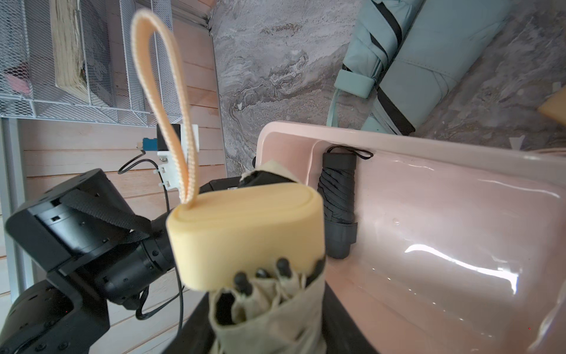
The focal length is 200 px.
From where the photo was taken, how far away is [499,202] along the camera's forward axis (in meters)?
0.204

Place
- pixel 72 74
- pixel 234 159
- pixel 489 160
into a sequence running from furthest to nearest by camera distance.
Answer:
pixel 234 159 > pixel 72 74 > pixel 489 160

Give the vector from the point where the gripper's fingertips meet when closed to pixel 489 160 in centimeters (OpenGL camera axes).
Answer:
(12.7, 5.9, -2.1)

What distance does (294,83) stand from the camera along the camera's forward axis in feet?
1.294

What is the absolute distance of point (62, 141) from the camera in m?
0.444

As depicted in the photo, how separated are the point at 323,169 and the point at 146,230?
0.242m

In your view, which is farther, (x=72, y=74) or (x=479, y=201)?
(x=72, y=74)

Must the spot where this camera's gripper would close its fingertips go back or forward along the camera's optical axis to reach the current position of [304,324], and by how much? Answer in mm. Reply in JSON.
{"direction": "back", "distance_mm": 36}

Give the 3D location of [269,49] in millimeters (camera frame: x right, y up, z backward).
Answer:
(-4, 258, -437)

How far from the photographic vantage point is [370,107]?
292 millimetres

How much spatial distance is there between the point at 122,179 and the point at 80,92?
205mm

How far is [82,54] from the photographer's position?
38.8 cm

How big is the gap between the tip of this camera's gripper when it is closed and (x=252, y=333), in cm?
4.2

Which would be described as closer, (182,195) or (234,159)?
(182,195)

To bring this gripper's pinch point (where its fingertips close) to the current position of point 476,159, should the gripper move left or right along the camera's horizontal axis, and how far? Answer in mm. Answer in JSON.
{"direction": "right", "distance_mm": 124}

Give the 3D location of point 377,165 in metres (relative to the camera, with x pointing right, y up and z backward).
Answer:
(0.154, 0.012, -0.287)

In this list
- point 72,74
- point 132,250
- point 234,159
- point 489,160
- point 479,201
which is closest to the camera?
point 489,160

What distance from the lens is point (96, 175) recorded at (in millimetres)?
173

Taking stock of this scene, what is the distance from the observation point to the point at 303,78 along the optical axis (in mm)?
378

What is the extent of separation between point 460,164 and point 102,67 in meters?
0.633

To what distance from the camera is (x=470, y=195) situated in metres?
0.220

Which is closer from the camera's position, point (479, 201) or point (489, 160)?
point (489, 160)

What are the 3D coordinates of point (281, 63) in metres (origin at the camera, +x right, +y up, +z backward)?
(0.021, 0.219, -0.416)

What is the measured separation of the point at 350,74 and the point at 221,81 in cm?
44.0

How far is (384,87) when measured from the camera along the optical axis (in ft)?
0.815

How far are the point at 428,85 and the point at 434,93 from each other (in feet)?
0.034

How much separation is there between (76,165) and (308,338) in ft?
2.026
